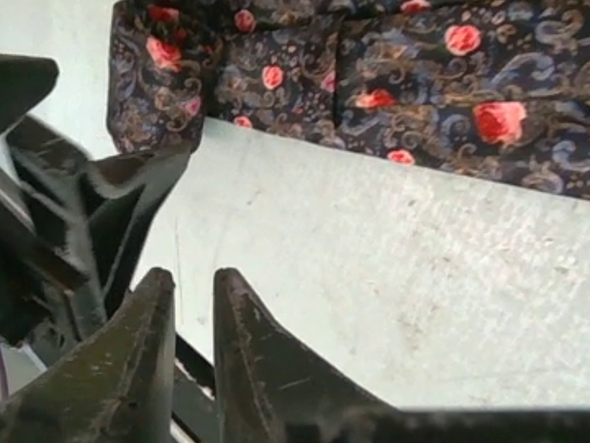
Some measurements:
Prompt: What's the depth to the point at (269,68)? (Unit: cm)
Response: The point at (269,68) lies at roughly 30.6 cm from the camera.

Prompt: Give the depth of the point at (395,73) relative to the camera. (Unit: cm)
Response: The point at (395,73) has a depth from the camera of 26.9 cm.

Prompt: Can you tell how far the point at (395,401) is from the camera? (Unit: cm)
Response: In this image, the depth of the point at (395,401) is roughly 32.7 cm.

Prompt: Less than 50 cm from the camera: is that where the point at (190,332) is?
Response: yes

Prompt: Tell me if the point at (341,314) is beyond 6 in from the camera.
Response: yes

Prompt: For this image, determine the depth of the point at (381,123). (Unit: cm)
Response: Looking through the camera, the point at (381,123) is about 28.1 cm away.

